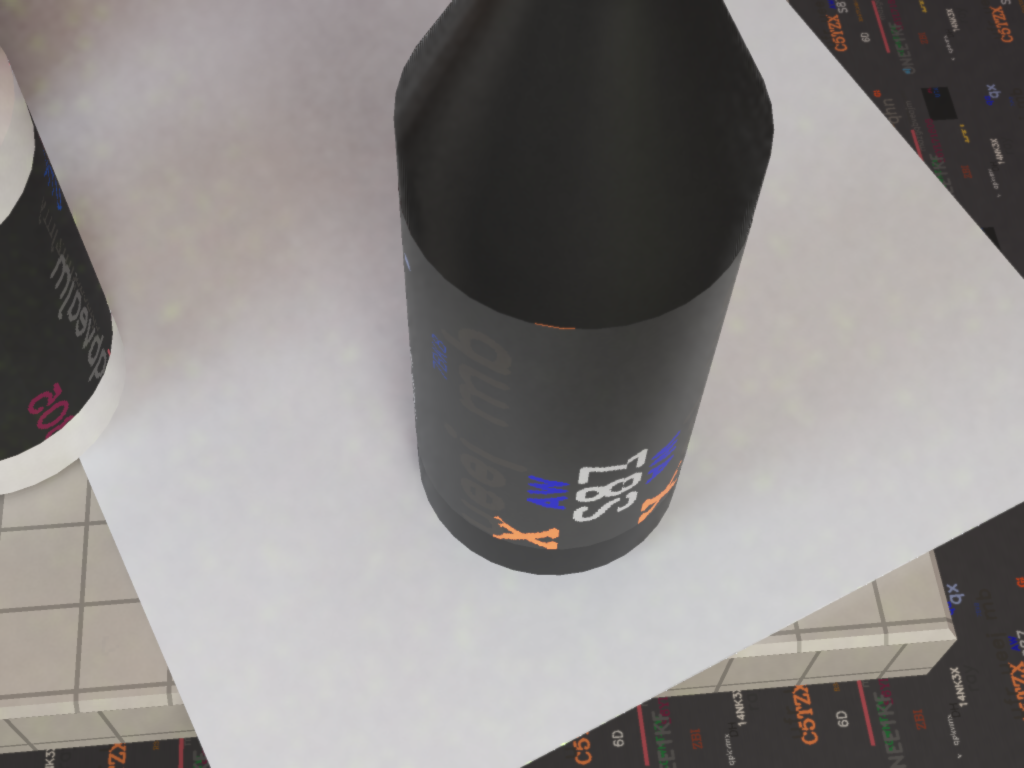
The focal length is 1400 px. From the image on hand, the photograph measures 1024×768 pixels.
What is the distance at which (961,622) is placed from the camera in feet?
3.54

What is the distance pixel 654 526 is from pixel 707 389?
4.1 centimetres

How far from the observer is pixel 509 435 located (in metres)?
0.26

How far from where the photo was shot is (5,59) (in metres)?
0.26

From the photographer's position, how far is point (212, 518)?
1.060ft

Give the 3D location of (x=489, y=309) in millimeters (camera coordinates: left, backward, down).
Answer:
(4, -230, -12)

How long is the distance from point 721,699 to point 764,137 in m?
0.87

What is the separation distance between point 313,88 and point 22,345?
13.4cm

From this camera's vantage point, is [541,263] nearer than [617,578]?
Yes

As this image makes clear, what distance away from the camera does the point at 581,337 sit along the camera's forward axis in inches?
9.05

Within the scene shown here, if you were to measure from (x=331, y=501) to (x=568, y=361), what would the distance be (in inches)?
4.24

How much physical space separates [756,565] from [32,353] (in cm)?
16.5

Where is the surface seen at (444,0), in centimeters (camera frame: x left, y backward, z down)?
(2.0, -40.7, -11.1)

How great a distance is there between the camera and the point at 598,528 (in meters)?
0.30

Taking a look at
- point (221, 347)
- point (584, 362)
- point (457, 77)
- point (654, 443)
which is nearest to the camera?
point (457, 77)

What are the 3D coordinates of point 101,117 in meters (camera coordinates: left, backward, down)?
(0.112, -0.382, -0.073)

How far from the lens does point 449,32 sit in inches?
8.34

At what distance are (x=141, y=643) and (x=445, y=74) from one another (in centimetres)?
16.0

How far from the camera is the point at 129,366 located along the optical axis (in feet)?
1.12

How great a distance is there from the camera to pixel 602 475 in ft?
0.91

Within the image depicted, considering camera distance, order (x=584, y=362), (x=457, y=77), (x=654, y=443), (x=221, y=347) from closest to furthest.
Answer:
1. (x=457, y=77)
2. (x=584, y=362)
3. (x=654, y=443)
4. (x=221, y=347)

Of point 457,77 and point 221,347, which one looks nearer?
point 457,77
